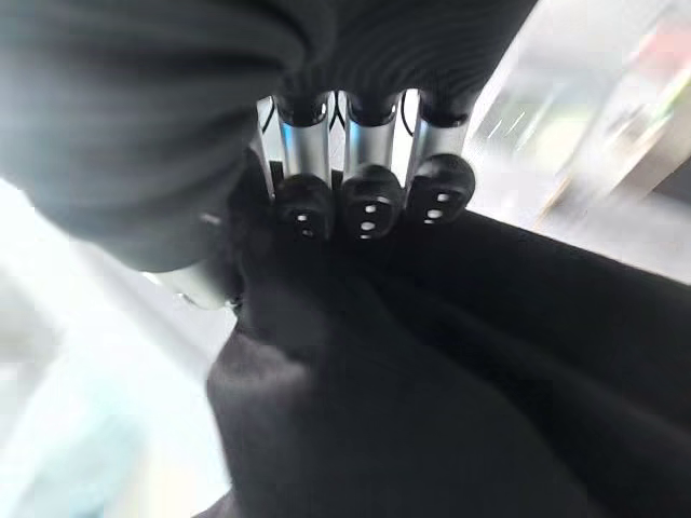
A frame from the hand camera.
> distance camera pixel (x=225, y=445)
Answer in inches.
3.2 inches
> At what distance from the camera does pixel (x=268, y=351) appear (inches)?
3.5 inches
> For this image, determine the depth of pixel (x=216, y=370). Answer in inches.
3.7 inches
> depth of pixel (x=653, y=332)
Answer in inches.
3.3 inches
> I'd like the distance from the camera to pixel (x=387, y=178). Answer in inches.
3.6 inches
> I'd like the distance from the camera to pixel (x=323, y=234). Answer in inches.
3.7 inches
